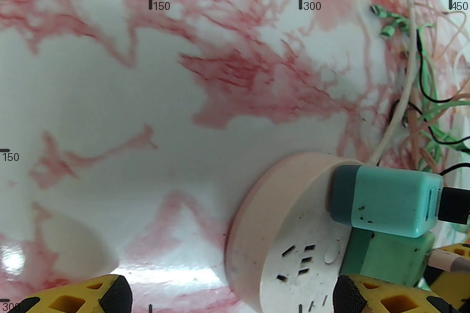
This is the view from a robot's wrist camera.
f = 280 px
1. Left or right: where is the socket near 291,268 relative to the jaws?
That's right.
